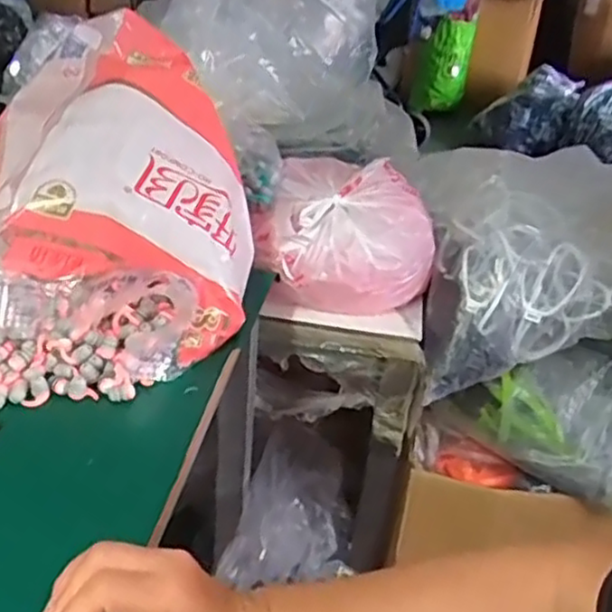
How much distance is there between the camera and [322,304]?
0.81 metres

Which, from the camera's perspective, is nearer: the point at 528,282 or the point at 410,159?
the point at 528,282

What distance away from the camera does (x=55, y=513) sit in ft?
1.86

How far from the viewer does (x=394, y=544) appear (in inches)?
37.55

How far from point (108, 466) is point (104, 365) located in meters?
0.08

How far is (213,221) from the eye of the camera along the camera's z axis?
2.060 feet

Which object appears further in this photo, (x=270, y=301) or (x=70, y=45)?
(x=270, y=301)

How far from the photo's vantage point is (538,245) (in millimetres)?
814

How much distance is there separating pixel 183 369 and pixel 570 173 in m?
0.57

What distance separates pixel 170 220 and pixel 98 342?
120 mm

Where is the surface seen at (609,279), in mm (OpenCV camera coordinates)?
(371, -32, 844)

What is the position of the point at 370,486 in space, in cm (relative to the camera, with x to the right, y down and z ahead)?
(9.4, 26.6, 101.4)

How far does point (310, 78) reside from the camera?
1.05m

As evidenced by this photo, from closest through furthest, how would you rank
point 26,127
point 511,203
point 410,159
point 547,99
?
point 26,127
point 511,203
point 410,159
point 547,99

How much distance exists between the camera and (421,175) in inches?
43.06

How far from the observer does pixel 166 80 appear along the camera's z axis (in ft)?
2.20

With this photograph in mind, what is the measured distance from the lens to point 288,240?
0.78 m

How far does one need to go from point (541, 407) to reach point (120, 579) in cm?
63.9

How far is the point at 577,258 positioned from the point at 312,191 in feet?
1.07

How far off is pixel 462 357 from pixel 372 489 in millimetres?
317

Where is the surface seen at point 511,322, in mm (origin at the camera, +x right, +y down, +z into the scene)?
(244, 19, 823)

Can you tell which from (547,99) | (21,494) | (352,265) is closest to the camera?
(21,494)

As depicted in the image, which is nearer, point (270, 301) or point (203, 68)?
point (270, 301)
